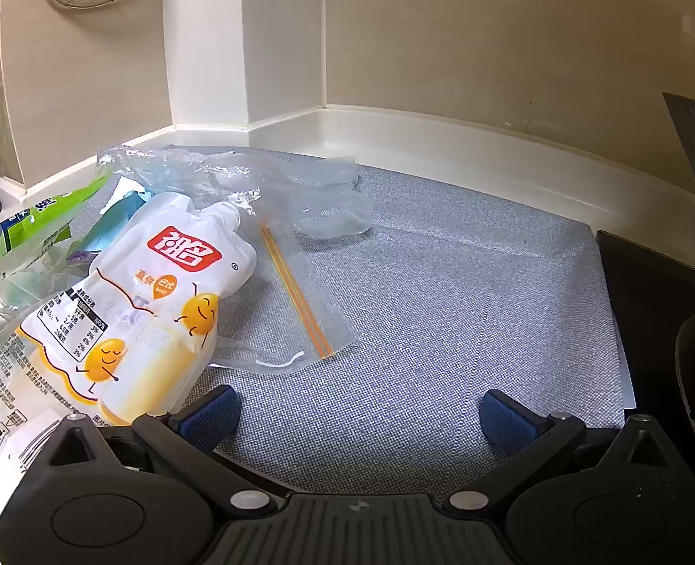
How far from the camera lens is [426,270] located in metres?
0.222

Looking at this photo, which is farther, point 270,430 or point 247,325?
point 247,325

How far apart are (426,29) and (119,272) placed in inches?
16.15

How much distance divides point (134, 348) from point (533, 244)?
248 mm

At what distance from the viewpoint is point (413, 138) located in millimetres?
425

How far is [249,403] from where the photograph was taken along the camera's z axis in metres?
0.143

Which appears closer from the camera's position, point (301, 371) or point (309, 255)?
point (301, 371)

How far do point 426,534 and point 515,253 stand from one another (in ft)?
0.726

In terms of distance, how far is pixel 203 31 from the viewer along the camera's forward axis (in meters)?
0.336

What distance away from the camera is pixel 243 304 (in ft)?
0.651

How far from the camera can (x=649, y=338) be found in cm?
16.4

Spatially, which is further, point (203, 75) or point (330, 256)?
point (203, 75)

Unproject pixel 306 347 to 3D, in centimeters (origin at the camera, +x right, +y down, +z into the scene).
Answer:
(-1.9, 3.0, 17.0)

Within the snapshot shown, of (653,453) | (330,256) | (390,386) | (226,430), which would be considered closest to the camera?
(653,453)

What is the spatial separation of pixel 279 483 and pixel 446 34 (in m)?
0.448

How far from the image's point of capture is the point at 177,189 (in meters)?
0.181

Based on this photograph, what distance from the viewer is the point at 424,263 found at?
227mm

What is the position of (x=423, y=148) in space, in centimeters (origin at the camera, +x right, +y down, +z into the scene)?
(9.1, -16.3, 42.4)

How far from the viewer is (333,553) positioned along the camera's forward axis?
1.67 inches

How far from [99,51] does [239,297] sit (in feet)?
1.224

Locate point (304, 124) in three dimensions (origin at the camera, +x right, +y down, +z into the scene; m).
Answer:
(-0.056, -0.204, 0.447)

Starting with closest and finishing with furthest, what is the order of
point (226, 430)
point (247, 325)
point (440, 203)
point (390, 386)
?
point (226, 430), point (390, 386), point (247, 325), point (440, 203)

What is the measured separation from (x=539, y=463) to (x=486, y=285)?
15.4cm
